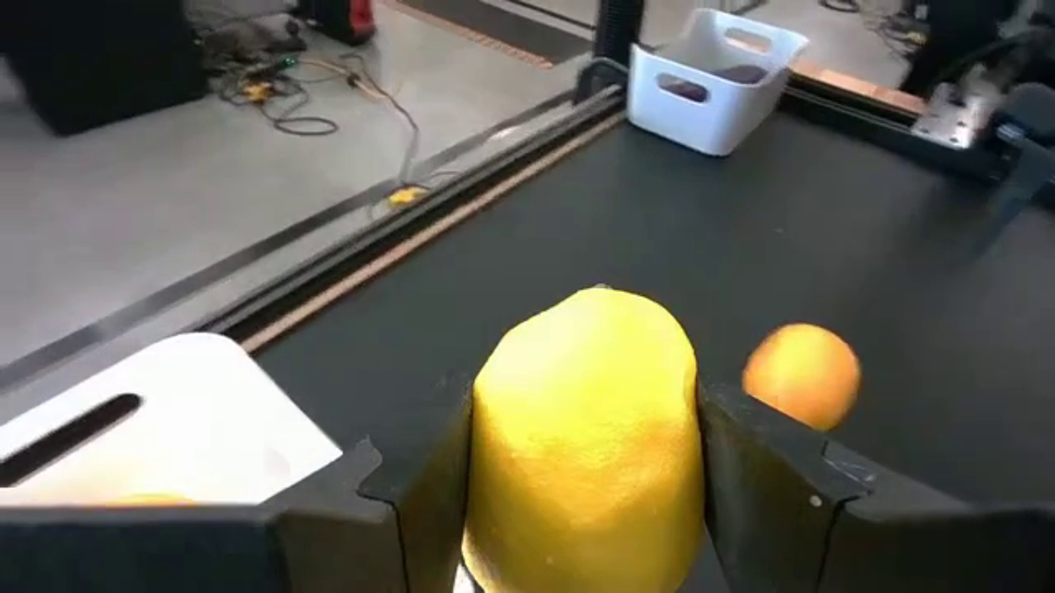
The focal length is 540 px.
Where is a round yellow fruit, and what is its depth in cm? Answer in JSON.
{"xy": [584, 524], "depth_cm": 8.3}
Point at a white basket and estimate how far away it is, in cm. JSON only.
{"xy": [698, 107], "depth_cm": 54.2}
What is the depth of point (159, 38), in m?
2.093
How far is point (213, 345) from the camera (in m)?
0.250
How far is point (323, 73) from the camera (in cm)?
256.2
